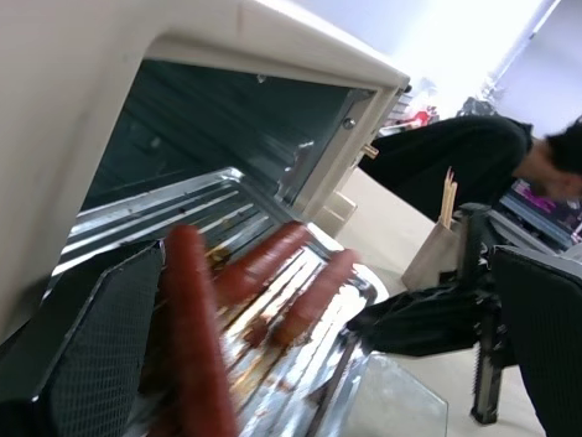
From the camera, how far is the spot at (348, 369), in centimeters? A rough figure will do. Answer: 25 cm from the camera.
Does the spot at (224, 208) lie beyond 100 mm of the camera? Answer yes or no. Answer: yes
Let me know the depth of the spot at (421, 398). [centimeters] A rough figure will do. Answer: The spot at (421, 398) sits about 35 cm away.
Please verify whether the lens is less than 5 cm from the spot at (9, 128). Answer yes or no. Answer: no
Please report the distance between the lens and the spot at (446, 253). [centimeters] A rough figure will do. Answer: 45 cm.
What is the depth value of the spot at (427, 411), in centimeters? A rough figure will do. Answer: The spot at (427, 411) sits about 34 cm away.
